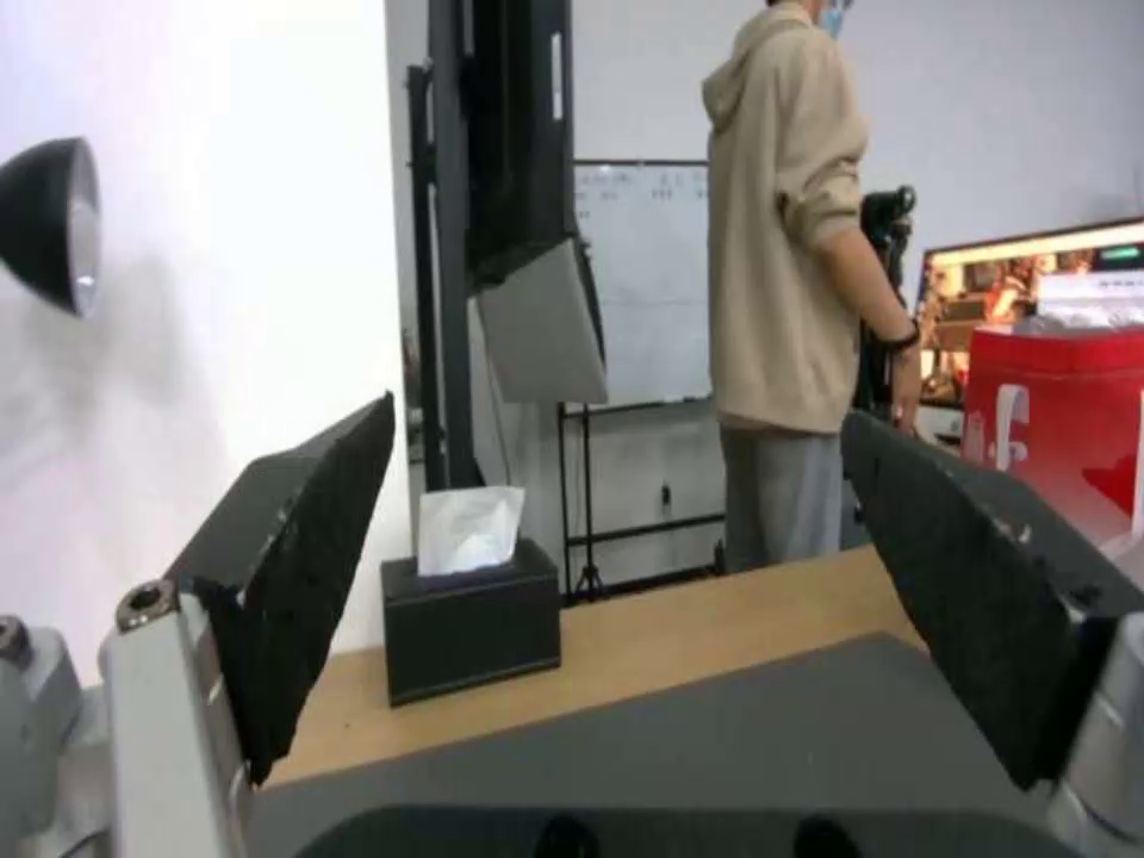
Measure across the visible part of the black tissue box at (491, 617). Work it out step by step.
Physical size ≈ 20.2 cm
Opposite edges: (385, 635), (559, 606)
Size in pixels = √((559 - 385)² + (635 - 606)²) = 176 px
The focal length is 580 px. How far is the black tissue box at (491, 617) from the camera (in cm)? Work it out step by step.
Distance = focal length · physical size / size in pixels = 580 · 20.2 / 176 = 66.6 cm
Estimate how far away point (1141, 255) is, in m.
1.25
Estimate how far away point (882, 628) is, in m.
0.74
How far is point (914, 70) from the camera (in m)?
3.45
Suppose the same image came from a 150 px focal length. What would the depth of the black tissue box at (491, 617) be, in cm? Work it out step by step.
Distance = focal length · physical size / size in pixels = 150 · 20.2 / 176 = 17.2 cm
